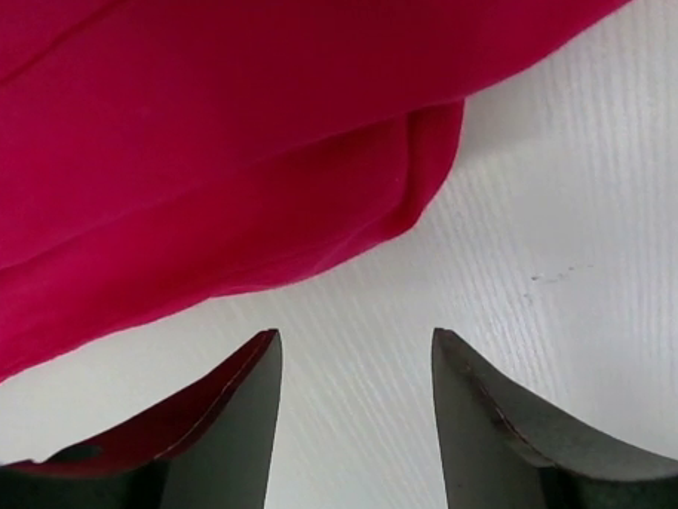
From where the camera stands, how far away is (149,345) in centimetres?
25.9

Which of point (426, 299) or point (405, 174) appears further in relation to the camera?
point (426, 299)

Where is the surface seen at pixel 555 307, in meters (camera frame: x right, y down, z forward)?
(0.078, 0.019, 0.208)

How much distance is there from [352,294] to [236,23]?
0.347 feet

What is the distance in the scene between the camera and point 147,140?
170mm

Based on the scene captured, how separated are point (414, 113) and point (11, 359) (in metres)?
0.20

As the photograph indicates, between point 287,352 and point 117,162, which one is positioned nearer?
point 117,162

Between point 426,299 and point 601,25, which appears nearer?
point 601,25

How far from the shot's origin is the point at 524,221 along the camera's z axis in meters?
0.19

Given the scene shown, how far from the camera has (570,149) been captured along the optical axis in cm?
17.3

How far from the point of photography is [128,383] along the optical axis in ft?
0.92

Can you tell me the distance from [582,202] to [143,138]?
0.443ft

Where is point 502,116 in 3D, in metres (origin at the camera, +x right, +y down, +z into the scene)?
(0.048, -0.041, 0.171)

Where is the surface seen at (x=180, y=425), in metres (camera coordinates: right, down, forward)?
(-0.024, 0.025, 0.087)

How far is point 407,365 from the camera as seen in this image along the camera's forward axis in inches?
9.30

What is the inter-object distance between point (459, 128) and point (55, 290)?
15.9cm

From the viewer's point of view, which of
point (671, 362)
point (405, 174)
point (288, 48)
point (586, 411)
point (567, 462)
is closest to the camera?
point (567, 462)

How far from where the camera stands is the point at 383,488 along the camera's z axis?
289mm

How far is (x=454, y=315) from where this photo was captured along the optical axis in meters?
0.22

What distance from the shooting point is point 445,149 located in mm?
172

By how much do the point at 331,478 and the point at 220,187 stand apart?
0.577 feet

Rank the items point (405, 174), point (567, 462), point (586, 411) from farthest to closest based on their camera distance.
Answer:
point (586, 411)
point (405, 174)
point (567, 462)

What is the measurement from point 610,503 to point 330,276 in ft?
0.57
